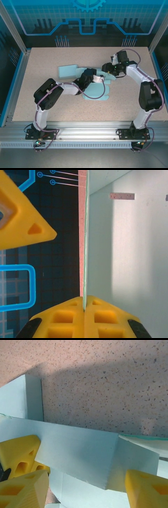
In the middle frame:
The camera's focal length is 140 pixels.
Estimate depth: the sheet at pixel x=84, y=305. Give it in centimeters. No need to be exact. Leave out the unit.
7
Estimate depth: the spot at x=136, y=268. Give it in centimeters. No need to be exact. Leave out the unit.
12
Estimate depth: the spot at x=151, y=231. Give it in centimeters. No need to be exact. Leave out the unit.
12
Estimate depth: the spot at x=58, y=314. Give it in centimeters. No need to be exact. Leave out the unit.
7
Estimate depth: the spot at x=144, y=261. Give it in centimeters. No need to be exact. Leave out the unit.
12
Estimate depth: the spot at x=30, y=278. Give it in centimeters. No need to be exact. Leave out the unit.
41
